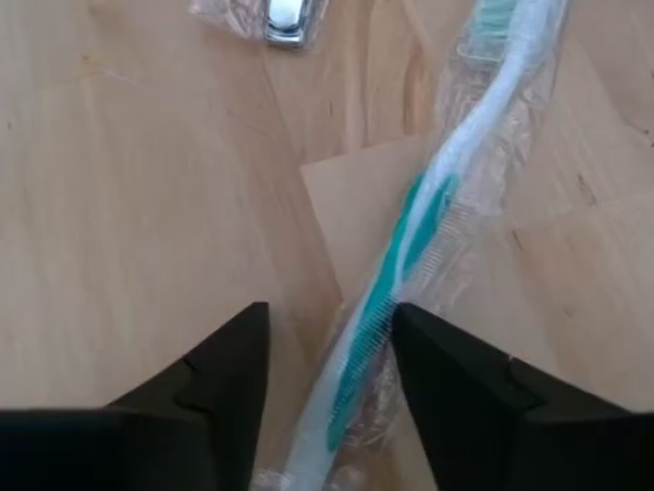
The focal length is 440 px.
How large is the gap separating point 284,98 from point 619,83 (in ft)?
0.298

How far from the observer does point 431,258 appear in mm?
109

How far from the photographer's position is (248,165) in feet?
0.369

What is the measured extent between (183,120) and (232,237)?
35mm

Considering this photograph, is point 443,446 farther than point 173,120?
No

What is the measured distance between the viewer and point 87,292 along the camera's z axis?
10.2cm

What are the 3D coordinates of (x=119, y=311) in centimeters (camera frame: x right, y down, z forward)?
(-5.0, 1.6, 10.2)

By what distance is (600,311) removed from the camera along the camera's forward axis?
110mm

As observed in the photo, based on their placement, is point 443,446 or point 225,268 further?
point 225,268

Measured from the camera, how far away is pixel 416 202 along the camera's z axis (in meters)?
0.107

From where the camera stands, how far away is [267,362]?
0.100m

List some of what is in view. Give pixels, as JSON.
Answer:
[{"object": "shiny packet", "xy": [284, 17]}]

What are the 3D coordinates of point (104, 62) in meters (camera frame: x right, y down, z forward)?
(-0.061, -0.050, 0.116)

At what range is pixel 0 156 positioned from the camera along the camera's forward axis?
108 millimetres

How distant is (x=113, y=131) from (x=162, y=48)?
27 mm

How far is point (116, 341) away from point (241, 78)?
0.075 meters

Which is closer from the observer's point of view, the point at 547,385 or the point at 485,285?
the point at 547,385

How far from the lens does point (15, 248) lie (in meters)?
0.103
